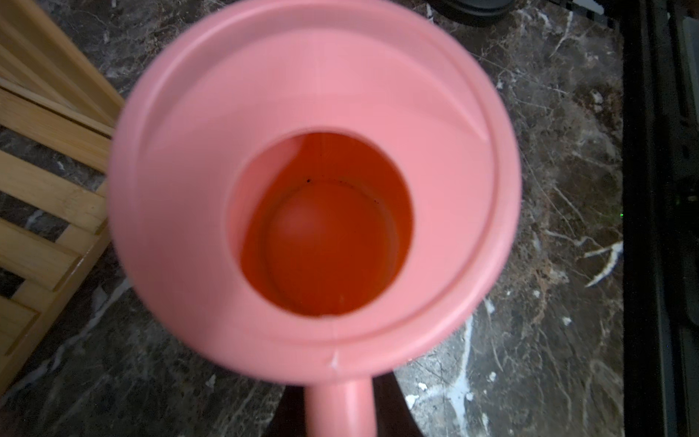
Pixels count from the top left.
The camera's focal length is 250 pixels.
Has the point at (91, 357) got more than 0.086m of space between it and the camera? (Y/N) Y.
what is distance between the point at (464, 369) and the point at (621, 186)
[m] 0.22m.
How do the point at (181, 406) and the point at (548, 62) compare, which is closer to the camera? The point at (181, 406).
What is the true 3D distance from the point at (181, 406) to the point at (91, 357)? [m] 0.12m.
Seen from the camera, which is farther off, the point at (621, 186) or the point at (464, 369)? The point at (621, 186).
